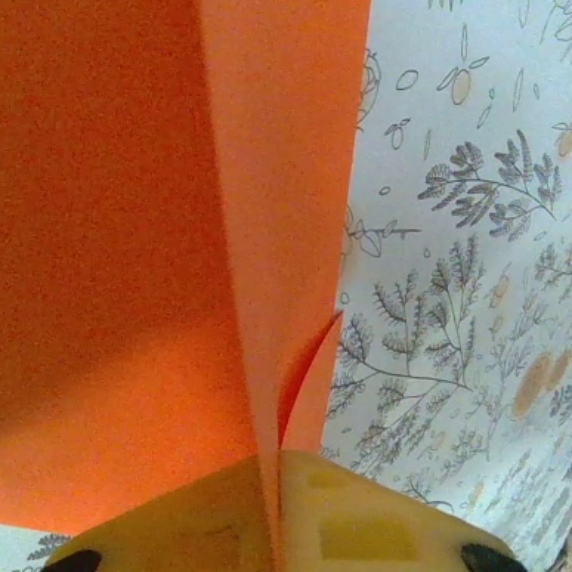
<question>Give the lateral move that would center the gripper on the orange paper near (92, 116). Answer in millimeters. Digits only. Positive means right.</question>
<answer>-25</answer>
